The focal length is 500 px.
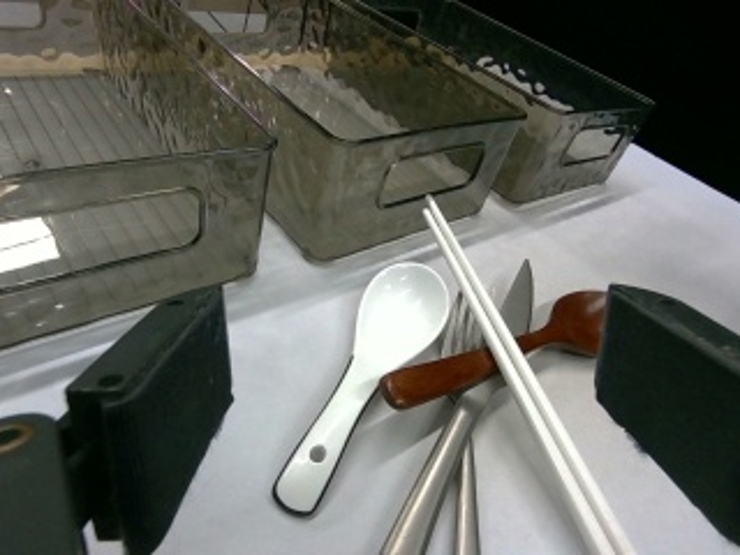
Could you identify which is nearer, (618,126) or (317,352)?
(317,352)

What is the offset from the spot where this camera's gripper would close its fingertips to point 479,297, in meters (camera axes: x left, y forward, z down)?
(-0.043, 0.132, 0.002)

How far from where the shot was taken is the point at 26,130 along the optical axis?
308mm

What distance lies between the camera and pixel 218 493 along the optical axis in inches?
6.90

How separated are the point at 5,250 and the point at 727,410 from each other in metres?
0.265

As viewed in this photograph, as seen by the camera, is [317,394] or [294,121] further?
[294,121]

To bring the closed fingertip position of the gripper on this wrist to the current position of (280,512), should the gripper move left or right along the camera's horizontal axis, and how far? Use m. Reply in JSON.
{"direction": "left", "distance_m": 0.042}

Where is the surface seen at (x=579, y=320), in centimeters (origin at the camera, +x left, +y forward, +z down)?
(-11.2, 26.7, 2.3)

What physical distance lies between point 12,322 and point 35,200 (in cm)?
5.4

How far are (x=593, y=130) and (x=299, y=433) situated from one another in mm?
315

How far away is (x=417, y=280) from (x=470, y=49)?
39.3cm

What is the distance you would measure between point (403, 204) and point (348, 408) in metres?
0.135

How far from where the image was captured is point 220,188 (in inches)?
8.25

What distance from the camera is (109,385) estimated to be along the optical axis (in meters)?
0.066

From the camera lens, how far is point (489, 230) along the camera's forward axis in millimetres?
352

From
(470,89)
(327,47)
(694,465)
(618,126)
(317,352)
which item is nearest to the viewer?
(694,465)

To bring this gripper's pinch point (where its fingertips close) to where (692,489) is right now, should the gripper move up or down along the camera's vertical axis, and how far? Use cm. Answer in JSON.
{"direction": "down", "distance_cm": 2.4}

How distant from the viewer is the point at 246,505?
0.175 metres

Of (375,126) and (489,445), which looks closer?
(489,445)

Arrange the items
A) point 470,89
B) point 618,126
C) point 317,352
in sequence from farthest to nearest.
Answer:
point 618,126 > point 470,89 > point 317,352

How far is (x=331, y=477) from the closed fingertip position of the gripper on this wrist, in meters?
0.098

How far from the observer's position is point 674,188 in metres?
0.496

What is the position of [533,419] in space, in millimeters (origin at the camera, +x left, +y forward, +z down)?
(-67, 206, 59)

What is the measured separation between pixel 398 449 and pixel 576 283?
188 mm

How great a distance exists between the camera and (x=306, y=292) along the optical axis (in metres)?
0.262

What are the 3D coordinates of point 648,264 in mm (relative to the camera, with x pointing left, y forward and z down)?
(-206, 368, -9)

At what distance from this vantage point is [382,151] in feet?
0.813
